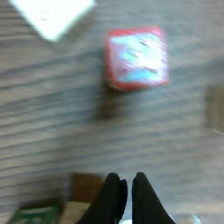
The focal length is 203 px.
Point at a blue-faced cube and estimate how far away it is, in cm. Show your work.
Position in the image: (136, 58)
Opposite edges: (134, 28), (138, 88)
Apparent span = sqrt((138 - 134)^2 + (88 - 28)^2) = 60 px
Actual span: about 3.0 cm
Depth = focal length * actual span / apparent span = 203 * 3.0 / 60 = 10.2 cm
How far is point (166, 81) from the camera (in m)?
0.135
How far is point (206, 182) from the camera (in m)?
0.144
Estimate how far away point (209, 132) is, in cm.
14.0
